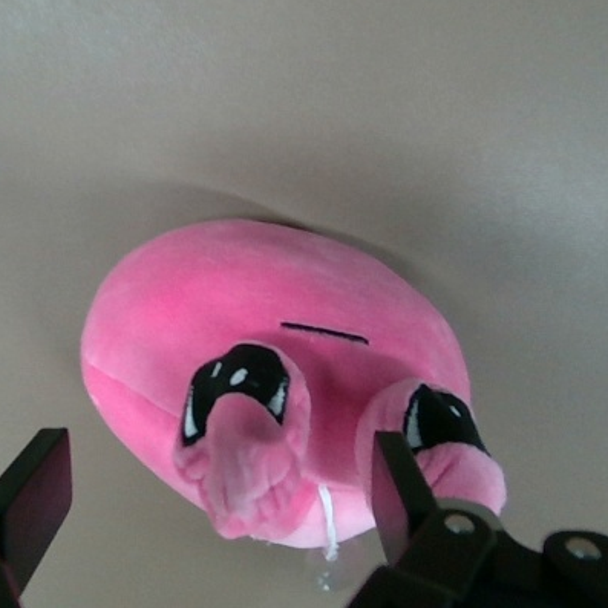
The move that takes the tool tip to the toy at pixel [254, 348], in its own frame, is 1 cm right, 2 cm up and 4 cm forward.
